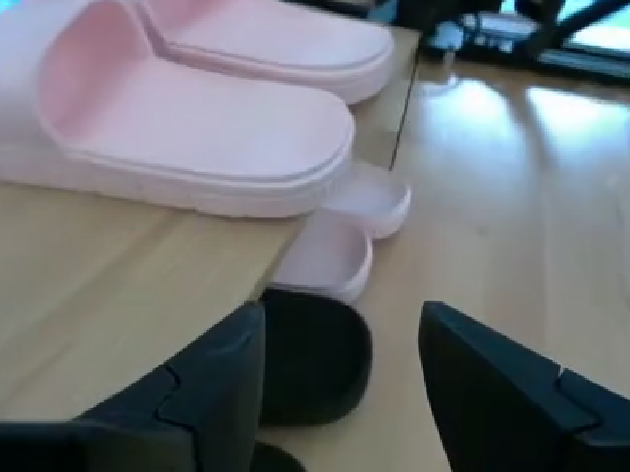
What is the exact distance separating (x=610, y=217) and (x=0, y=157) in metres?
0.493

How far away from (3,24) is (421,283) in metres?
0.321

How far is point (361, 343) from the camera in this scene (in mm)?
332

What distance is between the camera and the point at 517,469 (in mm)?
71

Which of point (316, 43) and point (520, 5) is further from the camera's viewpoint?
point (520, 5)

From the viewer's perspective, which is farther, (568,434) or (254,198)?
(254,198)

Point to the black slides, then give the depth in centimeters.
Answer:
(315,354), 32.5 centimeters

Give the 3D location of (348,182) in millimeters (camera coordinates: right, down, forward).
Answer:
(29, -47, 459)

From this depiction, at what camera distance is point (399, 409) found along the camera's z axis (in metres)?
0.334

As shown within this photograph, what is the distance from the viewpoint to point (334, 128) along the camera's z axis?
0.808 ft

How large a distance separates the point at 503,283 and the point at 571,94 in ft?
1.161

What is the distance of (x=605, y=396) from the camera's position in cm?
7.0

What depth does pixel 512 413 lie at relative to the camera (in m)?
0.072

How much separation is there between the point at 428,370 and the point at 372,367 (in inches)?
10.27

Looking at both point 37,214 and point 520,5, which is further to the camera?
point 520,5

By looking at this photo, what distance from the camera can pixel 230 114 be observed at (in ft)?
0.824

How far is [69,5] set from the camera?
0.240m

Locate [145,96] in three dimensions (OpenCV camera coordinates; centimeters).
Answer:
(-8.6, -7.1, 25.8)
